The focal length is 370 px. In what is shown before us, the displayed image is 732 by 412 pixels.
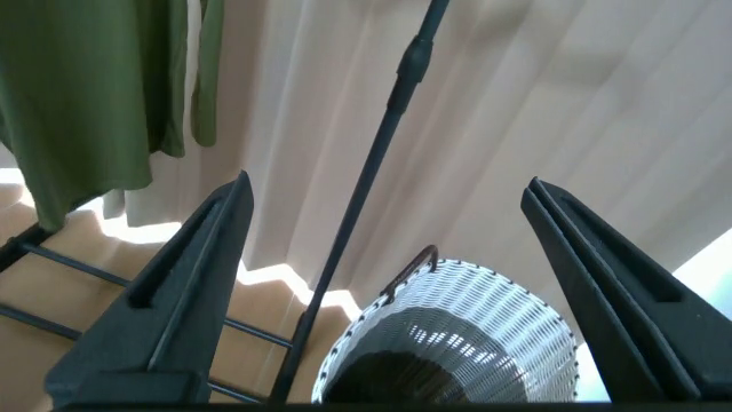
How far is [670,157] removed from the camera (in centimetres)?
69.5

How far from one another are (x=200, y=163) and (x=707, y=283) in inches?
43.33

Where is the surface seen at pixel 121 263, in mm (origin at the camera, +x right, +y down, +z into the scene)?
(-565, 131, 865)

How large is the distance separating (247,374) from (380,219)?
455mm

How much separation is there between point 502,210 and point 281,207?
1.659 feet

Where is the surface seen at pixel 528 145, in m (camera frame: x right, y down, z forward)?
(0.324, -0.121, 0.737)

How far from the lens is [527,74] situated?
2.140ft

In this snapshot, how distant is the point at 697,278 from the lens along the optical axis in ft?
2.539

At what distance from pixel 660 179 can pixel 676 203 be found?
0.065 m

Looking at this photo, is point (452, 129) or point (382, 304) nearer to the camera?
point (382, 304)

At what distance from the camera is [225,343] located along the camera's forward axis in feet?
2.794

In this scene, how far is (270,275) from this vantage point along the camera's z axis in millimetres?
1006

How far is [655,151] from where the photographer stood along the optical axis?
2.301 ft

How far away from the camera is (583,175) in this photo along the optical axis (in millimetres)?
767

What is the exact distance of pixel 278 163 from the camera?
2.652 ft

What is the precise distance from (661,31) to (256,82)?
68.4 centimetres

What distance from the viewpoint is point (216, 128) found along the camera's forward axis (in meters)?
0.761

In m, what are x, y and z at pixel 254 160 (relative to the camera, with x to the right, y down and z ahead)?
(-0.238, -0.101, 0.809)

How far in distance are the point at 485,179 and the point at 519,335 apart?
1.048 ft

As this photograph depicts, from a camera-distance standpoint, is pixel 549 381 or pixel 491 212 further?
pixel 491 212
